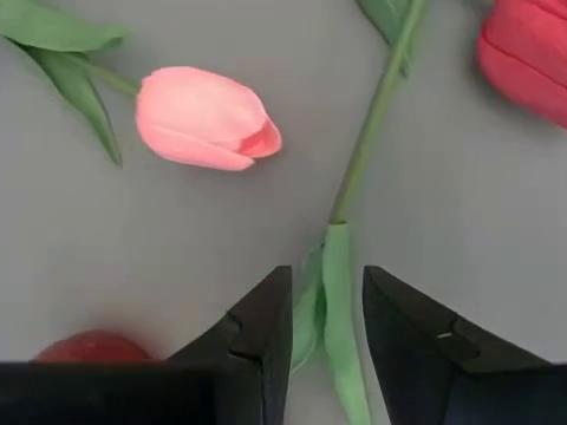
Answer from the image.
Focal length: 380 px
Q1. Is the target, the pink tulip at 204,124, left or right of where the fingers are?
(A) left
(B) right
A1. A

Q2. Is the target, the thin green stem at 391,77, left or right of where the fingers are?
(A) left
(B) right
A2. B

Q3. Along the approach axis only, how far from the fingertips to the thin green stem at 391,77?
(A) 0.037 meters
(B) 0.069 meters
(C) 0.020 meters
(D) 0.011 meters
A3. A

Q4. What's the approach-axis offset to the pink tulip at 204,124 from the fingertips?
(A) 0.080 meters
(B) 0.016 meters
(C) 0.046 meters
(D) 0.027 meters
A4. D

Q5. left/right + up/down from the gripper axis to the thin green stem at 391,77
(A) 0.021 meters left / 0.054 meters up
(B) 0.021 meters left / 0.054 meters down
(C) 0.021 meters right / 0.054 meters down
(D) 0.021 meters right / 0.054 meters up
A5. D

